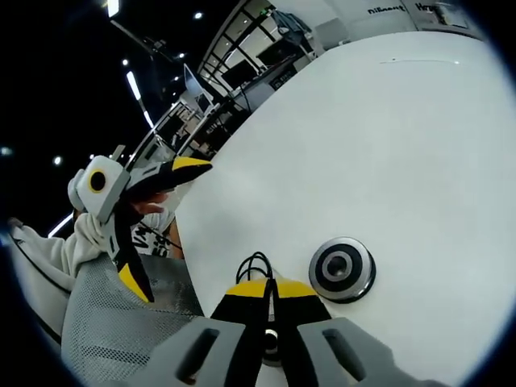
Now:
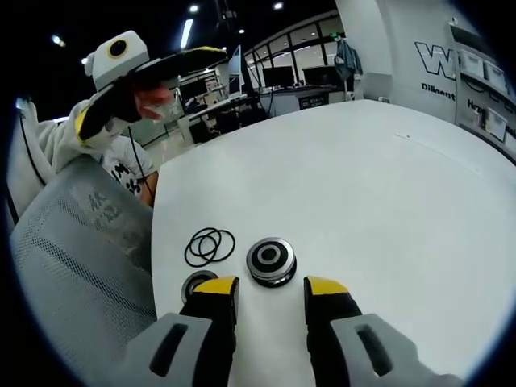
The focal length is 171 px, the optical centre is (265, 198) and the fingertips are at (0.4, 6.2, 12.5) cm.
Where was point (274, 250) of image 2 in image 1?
[341, 257]
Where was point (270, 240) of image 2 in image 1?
[329, 246]
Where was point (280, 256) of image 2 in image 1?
[352, 263]
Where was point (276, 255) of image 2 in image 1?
[346, 263]
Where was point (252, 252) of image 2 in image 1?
[314, 271]
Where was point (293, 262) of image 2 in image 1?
[371, 261]
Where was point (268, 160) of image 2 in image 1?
[273, 151]
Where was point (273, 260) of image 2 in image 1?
[346, 271]
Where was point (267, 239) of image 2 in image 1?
[324, 246]
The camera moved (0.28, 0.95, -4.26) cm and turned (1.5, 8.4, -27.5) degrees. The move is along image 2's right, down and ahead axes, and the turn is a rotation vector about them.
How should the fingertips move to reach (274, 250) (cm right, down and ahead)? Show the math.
In image 1: (341, 257)
Lens distortion: too large to triangulate
Depth by eye ≈ 14.2 cm
Right of the camera ≈ 0.7 cm
Down from the camera ≈ 4.5 cm
From the fingertips = (right, down, depth) − fingertips = (0.7, 4.5, 14.2) − (0.4, 6.2, 12.5) = (0.3, -1.7, 1.7) cm
Is that point where the fingertips would close? no
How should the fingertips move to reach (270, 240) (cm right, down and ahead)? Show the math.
In image 1: (329, 246)
Lens distortion: too large to triangulate
Depth by eye ≈ 15.5 cm
Right of the camera = (x − centre x) × depth ÷ focal length = (270 − 265) × 15.5 ÷ 171 = 0.5 cm
Down from the camera = (y − centre y) × depth ÷ focal length = (240 − 198) × 15.5 ÷ 171 = 3.8 cm
From the fingertips = (right, down, depth) − fingertips = (0.5, 3.8, 15.5) − (0.4, 6.2, 12.5) = (0.1, -2.4, 3.0) cm
Is that point where the fingertips would close? no
